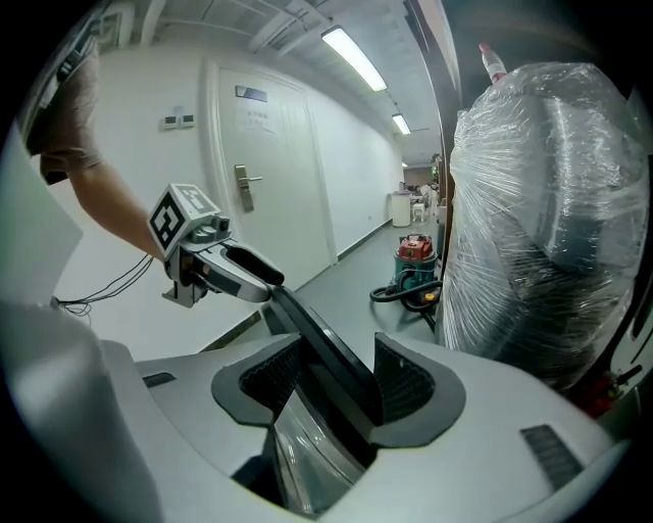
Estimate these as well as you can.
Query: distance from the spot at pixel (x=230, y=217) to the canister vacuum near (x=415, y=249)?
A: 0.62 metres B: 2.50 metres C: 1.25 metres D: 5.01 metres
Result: C
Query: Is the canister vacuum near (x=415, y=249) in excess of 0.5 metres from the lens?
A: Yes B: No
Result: A
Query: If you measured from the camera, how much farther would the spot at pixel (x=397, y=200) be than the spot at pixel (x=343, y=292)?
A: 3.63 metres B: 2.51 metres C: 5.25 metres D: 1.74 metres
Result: D
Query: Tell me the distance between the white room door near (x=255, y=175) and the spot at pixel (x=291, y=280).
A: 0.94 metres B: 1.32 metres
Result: A
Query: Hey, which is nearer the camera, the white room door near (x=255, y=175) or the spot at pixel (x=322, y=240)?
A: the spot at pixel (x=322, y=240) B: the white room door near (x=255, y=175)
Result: B
